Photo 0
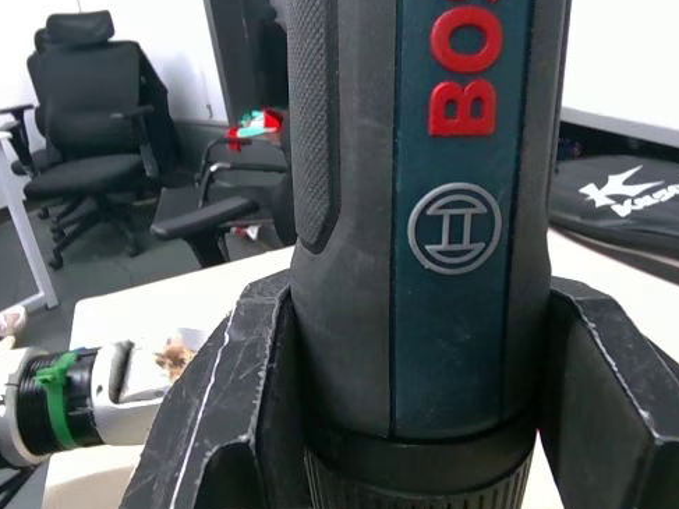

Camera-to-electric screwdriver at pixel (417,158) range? About 6.1 centimeters.
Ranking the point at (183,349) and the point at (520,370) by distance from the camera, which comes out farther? The point at (183,349).
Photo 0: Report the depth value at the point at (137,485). About 5.8 centimeters.
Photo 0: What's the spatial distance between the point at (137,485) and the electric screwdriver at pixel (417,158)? About 4.5 centimeters.
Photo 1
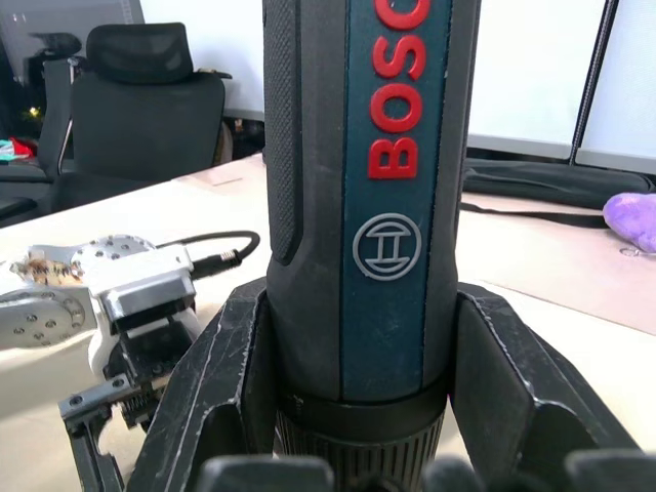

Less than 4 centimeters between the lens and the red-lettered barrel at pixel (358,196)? No.
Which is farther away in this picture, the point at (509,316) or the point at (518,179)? The point at (518,179).
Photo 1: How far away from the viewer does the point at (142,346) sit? About 18.9 centimeters.
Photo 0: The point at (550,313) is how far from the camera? About 7.8 centimeters.
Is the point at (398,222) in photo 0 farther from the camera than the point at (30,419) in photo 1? No.
